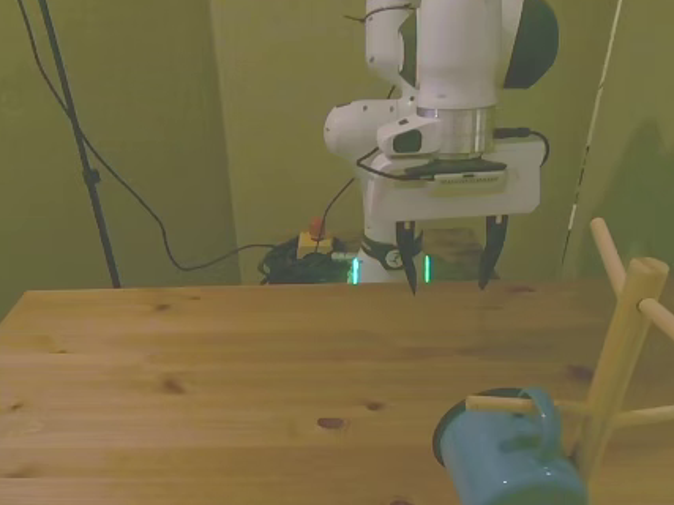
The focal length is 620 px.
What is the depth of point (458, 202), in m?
0.710
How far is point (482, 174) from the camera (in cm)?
69.8
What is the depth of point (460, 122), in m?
0.645
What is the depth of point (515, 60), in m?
0.694
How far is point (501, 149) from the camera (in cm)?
68.6
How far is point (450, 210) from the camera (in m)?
0.714
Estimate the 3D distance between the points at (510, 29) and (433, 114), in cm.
14.1
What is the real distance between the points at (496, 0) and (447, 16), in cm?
4.9
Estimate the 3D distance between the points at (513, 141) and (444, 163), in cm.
8.6
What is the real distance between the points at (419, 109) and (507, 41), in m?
0.128
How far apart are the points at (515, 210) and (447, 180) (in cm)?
8.9
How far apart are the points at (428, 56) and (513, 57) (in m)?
0.124
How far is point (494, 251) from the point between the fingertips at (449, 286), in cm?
7.0
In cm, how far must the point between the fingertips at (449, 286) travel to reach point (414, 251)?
7.1
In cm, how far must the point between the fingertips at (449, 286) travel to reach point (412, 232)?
9.2
